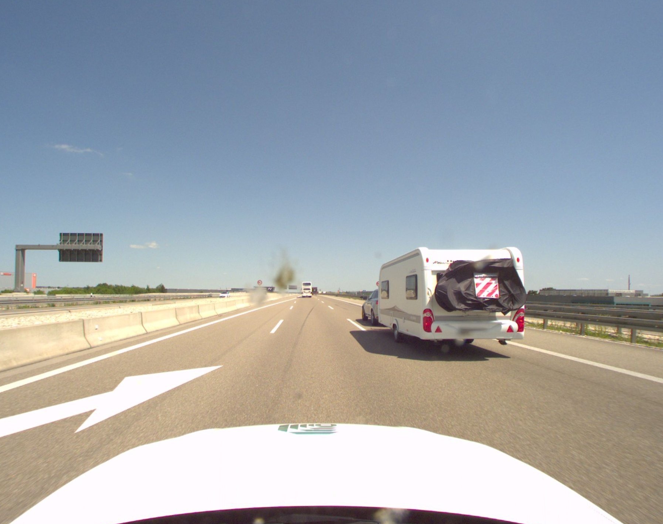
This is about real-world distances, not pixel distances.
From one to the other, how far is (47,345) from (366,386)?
7.53 meters

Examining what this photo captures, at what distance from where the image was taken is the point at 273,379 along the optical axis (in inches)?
240

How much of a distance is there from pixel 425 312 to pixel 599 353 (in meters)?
4.52

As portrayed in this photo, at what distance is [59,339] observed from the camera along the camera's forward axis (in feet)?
27.1

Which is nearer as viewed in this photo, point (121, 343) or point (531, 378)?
point (531, 378)

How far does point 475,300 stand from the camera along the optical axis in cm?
667

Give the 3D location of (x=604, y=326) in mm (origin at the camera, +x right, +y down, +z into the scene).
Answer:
(9482, 2283, 13323)

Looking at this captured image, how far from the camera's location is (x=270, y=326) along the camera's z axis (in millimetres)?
15162

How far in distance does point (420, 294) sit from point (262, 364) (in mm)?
3932

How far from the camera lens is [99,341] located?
9687mm

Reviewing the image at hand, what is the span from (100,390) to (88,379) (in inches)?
35.8

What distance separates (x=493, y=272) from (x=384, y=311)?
573 centimetres

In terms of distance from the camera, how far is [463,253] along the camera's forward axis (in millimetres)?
7340

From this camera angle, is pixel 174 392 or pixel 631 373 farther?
pixel 631 373

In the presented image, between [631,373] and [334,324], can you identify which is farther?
[334,324]

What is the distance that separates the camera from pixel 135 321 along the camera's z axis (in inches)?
483

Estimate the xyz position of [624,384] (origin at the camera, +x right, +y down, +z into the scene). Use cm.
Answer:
(464, 195, 602)

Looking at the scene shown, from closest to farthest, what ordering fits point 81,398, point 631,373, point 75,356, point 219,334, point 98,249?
point 81,398
point 631,373
point 75,356
point 219,334
point 98,249

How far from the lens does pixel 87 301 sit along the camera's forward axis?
37.5 metres

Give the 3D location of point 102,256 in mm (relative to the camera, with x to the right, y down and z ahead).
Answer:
(-31340, -705, 46648)

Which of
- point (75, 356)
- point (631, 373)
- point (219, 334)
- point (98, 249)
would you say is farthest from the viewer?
point (98, 249)

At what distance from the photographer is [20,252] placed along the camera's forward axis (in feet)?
150

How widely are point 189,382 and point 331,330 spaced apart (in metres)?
8.39
